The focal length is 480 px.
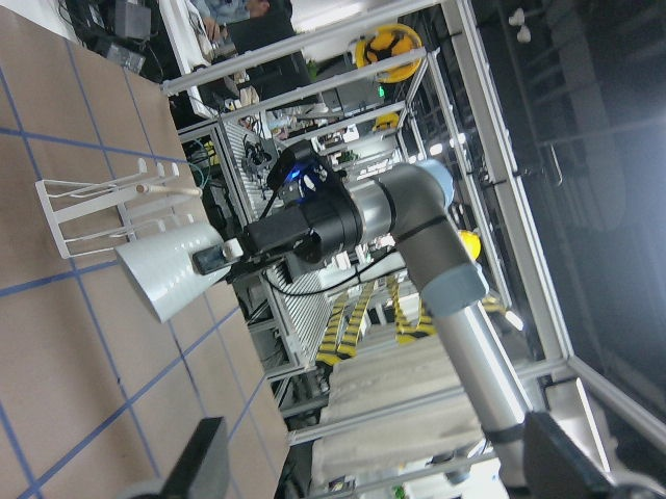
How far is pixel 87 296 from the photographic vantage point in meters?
0.788

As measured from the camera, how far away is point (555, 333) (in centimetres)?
128.7

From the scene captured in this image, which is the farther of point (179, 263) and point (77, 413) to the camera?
point (77, 413)

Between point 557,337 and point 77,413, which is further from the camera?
point 557,337

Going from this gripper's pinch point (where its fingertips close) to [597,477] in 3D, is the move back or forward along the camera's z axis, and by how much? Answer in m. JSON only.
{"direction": "back", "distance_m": 0.050}

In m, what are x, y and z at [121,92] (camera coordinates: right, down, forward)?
(-0.516, -0.375, 1.147)

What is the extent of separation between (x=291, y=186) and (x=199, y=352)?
2.267ft

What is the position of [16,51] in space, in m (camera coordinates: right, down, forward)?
(-0.546, -0.336, 0.813)

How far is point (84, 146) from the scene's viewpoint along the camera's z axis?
92.2 centimetres

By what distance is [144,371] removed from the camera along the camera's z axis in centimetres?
87.0

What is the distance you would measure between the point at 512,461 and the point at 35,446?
22.57 inches

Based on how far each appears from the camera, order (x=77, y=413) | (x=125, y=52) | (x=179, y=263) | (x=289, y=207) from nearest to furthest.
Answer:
(x=179, y=263) < (x=289, y=207) < (x=77, y=413) < (x=125, y=52)

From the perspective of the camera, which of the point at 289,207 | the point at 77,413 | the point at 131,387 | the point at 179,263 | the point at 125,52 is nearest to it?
the point at 179,263

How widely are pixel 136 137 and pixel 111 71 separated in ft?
0.551

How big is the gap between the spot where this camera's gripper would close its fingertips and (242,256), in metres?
0.324

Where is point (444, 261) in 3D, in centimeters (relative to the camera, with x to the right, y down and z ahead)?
(12.0, 1.4, 53.9)

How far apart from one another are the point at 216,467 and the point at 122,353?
0.777 metres

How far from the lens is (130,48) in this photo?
131.9 centimetres

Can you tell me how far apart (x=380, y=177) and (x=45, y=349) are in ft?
1.693

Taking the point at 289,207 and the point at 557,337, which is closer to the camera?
the point at 289,207

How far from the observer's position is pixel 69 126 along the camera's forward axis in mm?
893

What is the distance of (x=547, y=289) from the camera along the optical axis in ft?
4.237

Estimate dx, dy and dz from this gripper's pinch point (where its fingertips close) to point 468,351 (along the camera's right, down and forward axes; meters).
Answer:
(0.136, 0.058, 0.382)

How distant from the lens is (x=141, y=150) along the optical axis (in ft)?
3.764

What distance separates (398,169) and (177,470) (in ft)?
1.553

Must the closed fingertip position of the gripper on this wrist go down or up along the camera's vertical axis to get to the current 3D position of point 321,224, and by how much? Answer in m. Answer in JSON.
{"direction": "up", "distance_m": 0.083}

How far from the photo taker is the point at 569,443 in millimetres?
121
